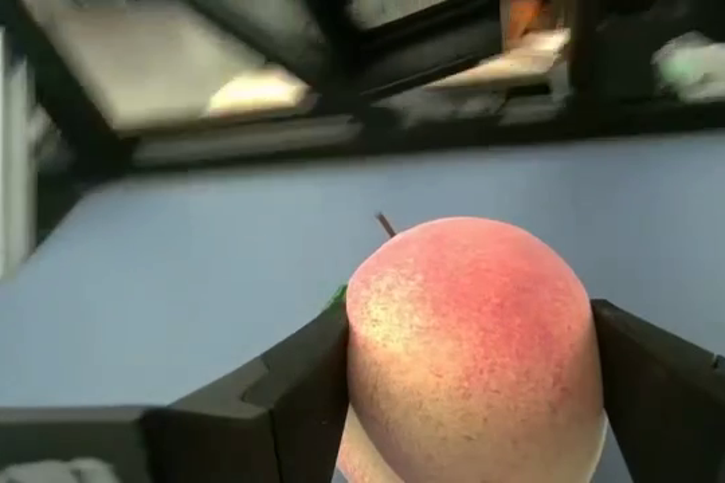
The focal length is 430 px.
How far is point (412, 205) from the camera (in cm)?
19.4
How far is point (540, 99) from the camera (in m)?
0.228
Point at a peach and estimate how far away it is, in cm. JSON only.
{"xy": [475, 395], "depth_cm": 7.6}
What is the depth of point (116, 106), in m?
0.296
